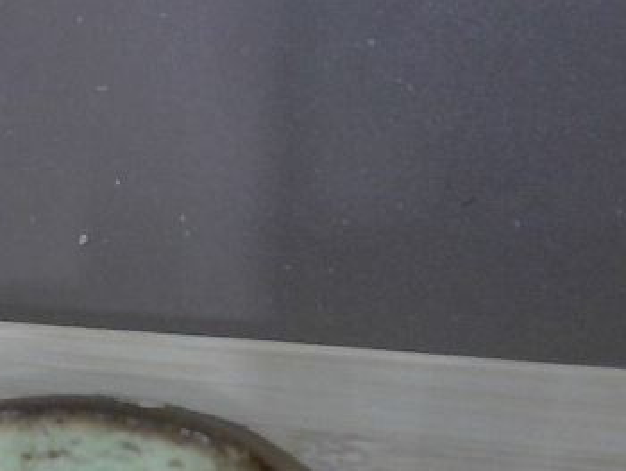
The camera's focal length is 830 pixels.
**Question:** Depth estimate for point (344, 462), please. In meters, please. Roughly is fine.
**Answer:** 0.16

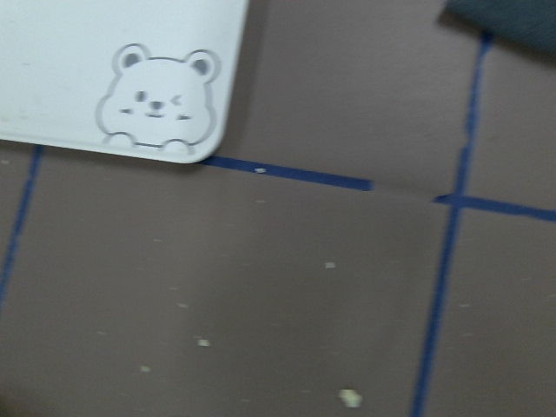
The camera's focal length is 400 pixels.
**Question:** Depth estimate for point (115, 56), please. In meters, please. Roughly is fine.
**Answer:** 0.40

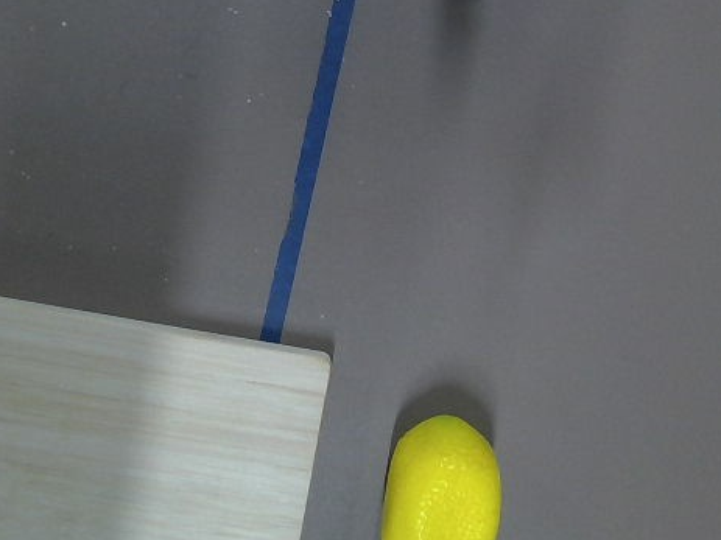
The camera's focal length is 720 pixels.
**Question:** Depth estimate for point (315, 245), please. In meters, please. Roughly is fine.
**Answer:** 0.35

